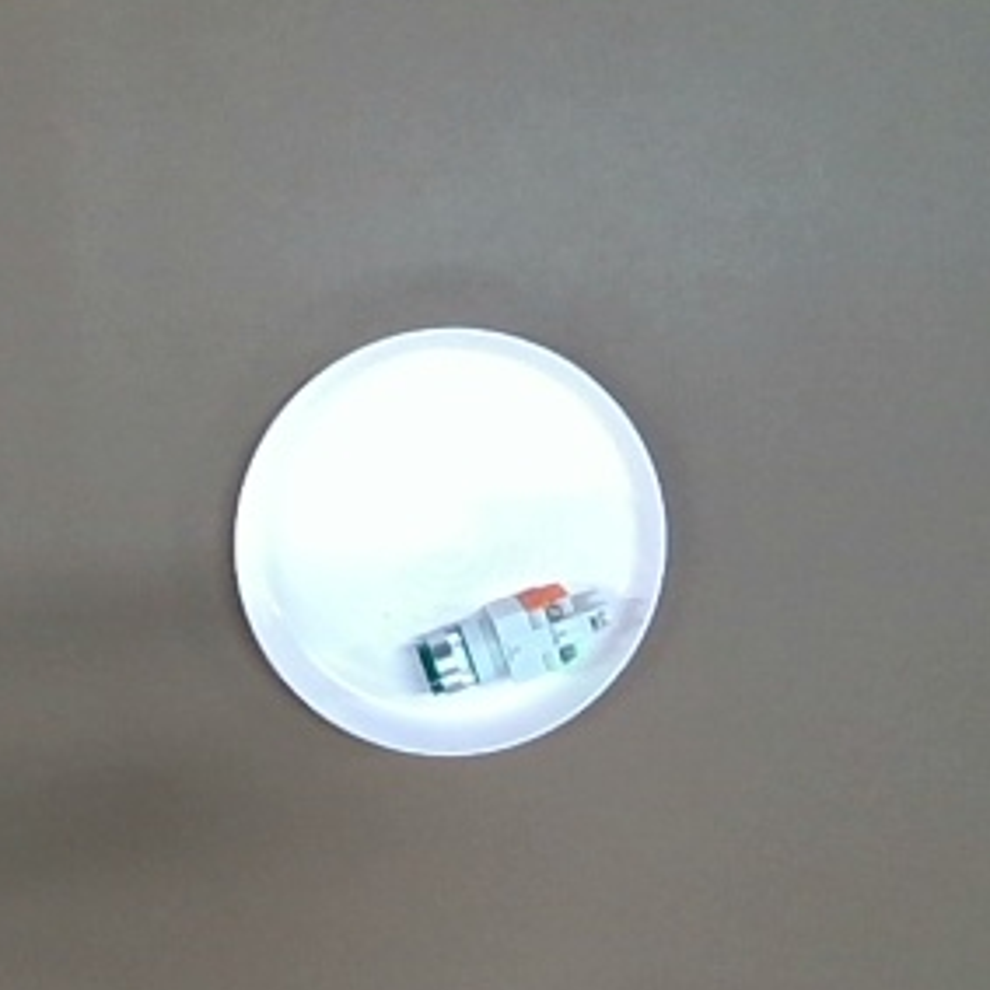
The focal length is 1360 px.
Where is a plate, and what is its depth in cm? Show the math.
Position in the image: (400, 481)
Edge pixels: (236, 543), (666, 543)
Apparent span = 666 - 236 = 430 px
Actual span ≈ 18.7 cm
Distance = focal length · actual span / apparent span = 1360 · 18.7 / 430 = 59.1 cm
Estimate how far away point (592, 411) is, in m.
0.584
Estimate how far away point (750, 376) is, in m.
0.587
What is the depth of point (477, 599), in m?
0.599
